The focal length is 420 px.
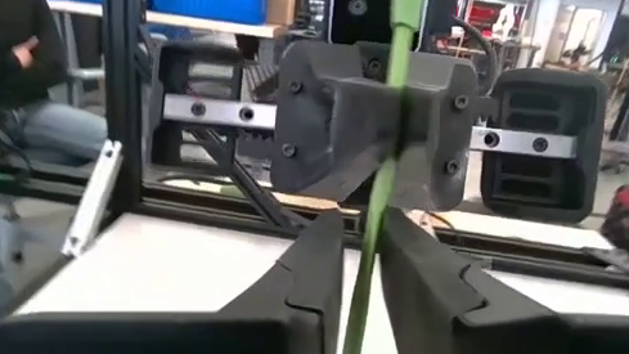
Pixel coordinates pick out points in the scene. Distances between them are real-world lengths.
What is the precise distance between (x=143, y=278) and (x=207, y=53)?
375mm

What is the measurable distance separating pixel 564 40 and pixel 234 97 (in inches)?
192.61

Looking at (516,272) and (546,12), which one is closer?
(516,272)

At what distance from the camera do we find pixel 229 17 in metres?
2.159

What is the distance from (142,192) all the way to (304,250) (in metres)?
0.577

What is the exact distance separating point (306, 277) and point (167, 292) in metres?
0.439

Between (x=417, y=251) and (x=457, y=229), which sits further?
(x=457, y=229)

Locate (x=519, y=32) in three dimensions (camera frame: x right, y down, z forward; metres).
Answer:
(2.192, -1.543, 4.333)

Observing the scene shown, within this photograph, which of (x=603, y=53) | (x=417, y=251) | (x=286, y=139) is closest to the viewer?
(x=417, y=251)

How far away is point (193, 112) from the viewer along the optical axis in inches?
6.87

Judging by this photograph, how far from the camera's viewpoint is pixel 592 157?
174mm

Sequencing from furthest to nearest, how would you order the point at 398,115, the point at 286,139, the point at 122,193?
the point at 122,193 > the point at 286,139 > the point at 398,115

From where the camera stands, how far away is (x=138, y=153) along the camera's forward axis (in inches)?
22.36

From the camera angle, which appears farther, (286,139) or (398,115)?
(286,139)

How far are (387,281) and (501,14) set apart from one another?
504.6 cm

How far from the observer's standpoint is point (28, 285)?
0.441 m

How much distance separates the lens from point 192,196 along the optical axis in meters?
0.646

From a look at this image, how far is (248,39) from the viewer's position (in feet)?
7.646

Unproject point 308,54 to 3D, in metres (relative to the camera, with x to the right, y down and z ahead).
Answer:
(-0.002, -0.044, 0.149)

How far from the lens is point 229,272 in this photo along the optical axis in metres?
0.511

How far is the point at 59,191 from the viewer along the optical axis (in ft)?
1.996

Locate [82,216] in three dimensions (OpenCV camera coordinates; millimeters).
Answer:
(-288, 49, 523)

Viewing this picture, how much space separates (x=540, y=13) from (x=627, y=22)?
0.763m
